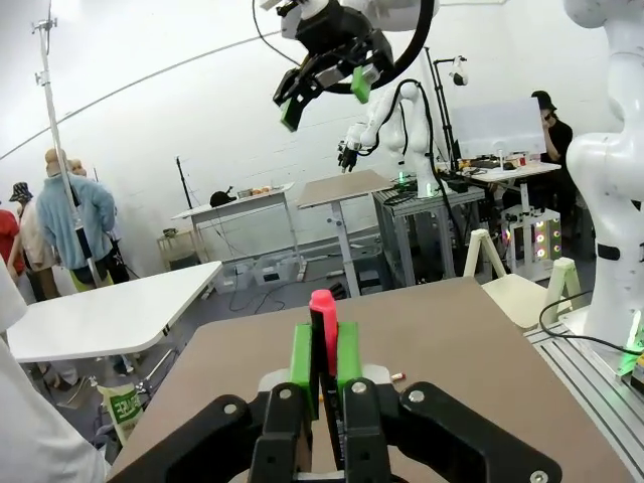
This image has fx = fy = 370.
depth of the spot at pixel (x=515, y=256)
Tell me briefly.

Around 228 cm.

What's the depth of the spot at pixel (x=155, y=389) in this frame? Tell me briefly.

213 cm from the camera.

Work out how far the spot at pixel (x=32, y=310) is from the camera's viewpoint. Tell me briefly.

128 cm, roughly.

Depth to the spot at pixel (x=224, y=206), please. Tell me briefly.

The spot at pixel (x=224, y=206) sits about 339 cm away.

